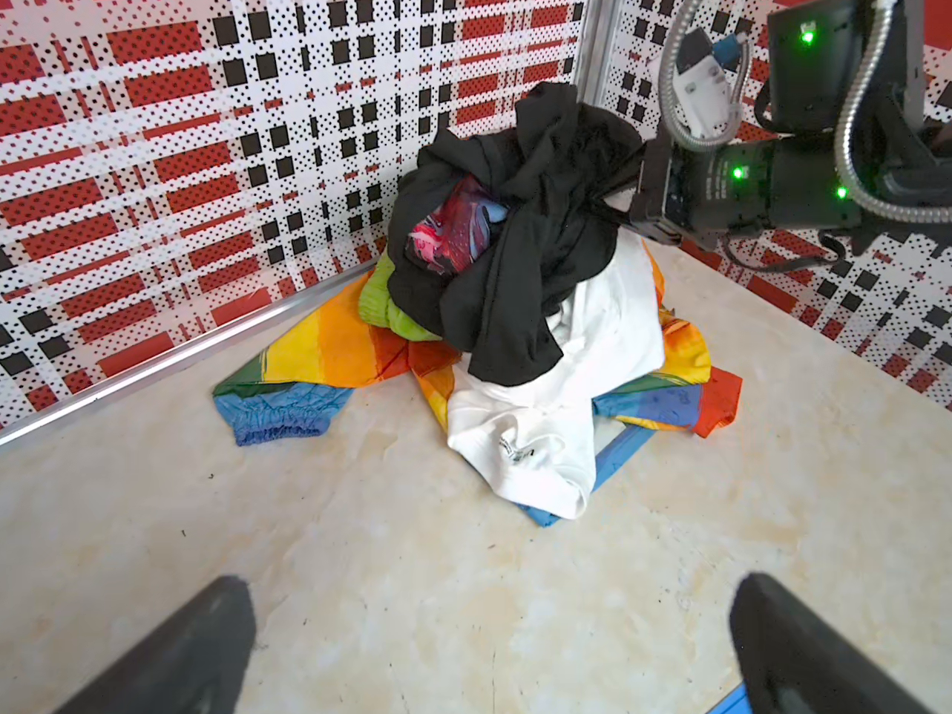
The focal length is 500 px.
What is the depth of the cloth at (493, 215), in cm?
42.6
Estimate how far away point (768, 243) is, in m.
0.687
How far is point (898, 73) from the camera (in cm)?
25.5
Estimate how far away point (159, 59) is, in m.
0.416
